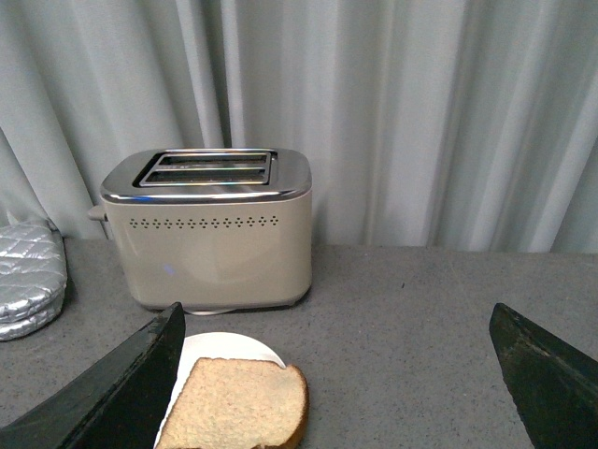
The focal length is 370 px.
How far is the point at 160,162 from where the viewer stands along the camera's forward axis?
1.590 feet

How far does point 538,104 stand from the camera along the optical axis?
0.527 metres

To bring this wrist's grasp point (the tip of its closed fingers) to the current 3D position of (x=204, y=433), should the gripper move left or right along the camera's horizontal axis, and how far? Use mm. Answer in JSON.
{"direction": "left", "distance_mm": 96}

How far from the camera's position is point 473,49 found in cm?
51.3

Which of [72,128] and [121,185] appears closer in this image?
[121,185]

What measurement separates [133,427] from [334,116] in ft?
1.726

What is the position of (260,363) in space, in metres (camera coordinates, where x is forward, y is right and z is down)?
(0.402, -0.043, 0.145)

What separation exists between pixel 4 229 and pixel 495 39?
82.3 cm

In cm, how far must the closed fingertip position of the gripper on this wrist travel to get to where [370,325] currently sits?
40.2

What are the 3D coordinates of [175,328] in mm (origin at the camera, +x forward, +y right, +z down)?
(92, -31, 25)

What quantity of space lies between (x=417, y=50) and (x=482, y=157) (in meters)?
0.198

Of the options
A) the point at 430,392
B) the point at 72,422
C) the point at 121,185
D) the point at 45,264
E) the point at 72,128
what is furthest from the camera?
the point at 72,128

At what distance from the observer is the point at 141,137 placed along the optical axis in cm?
55.6

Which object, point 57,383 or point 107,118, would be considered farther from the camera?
point 107,118

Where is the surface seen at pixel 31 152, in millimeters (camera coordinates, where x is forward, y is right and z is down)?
(567, -413, -117)

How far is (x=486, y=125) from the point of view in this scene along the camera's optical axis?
1.847 feet

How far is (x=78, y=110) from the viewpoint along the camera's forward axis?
1.923 feet

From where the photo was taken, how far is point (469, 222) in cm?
63.6

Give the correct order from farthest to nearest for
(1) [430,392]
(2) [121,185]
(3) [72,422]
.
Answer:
(2) [121,185]
(1) [430,392]
(3) [72,422]

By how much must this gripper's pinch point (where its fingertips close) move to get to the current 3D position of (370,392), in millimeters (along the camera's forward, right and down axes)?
(296, 68, 152)

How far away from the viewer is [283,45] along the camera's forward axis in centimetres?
54.5

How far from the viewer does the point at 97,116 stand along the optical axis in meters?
0.581

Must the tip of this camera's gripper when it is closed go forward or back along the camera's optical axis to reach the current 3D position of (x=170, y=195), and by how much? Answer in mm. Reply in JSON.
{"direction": "forward", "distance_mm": 302}

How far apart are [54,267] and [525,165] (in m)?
0.730

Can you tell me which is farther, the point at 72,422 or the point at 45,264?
the point at 45,264

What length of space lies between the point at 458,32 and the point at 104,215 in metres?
0.501

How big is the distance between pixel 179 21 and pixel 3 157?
0.359 m
